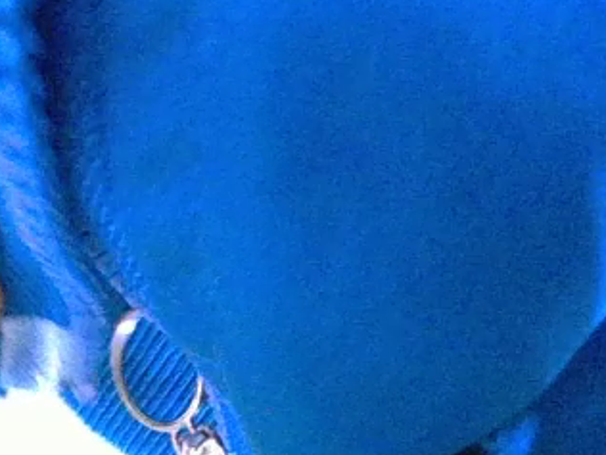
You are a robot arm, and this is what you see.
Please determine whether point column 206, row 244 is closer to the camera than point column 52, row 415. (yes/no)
yes
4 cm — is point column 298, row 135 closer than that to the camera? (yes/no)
no
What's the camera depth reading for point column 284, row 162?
6.5 cm
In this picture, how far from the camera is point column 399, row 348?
7.0 cm
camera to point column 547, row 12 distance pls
6.3 cm
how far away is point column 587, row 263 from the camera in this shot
6.9 cm
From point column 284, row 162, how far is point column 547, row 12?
2.6 cm
